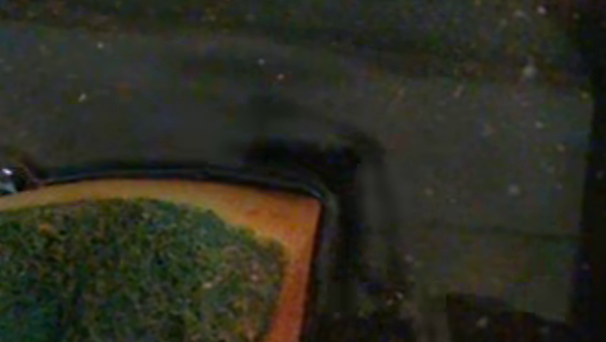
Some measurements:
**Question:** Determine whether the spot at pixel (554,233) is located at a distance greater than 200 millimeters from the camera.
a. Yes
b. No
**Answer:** b. No

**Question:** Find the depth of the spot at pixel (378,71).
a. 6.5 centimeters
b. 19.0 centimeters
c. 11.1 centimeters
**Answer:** c. 11.1 centimeters

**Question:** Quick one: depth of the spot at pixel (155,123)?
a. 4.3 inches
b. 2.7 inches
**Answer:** a. 4.3 inches

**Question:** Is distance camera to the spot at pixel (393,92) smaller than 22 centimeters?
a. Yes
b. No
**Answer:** a. Yes

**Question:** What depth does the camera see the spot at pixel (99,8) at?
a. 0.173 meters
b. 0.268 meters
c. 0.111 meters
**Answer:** c. 0.111 meters

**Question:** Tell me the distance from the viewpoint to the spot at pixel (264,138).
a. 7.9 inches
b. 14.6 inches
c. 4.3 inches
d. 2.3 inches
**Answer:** c. 4.3 inches

